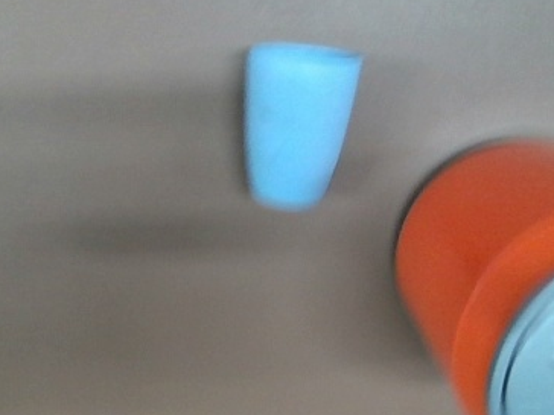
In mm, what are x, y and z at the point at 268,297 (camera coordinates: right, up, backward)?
(-8, -76, -493)

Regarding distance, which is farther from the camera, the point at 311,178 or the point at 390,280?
the point at 390,280

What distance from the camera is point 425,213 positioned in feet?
1.39

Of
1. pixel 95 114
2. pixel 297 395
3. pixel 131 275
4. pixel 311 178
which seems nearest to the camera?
pixel 311 178

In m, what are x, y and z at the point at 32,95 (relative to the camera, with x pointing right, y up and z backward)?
(-0.189, 0.087, -0.446)

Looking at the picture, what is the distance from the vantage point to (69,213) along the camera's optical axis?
473 millimetres

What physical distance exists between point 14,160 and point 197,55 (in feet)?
0.56

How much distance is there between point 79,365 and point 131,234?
0.14m

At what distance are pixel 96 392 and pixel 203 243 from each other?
0.18 m

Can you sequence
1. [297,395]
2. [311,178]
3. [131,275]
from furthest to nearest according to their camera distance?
[297,395]
[131,275]
[311,178]

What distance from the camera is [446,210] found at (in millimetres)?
399

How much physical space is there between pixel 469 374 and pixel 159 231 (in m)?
0.27

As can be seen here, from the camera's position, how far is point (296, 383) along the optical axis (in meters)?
0.52

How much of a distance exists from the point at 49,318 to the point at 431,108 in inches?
14.18

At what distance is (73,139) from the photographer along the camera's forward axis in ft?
1.50

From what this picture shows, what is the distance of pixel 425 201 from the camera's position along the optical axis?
0.44 m

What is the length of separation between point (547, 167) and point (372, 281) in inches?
6.59

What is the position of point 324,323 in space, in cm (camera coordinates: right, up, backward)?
(4.0, -9.9, -50.0)

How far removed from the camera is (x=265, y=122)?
0.40 metres

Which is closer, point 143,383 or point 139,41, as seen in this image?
point 139,41

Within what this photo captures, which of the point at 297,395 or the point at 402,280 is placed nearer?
the point at 402,280

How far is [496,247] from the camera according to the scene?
321 millimetres

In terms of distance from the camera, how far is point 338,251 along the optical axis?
0.48m
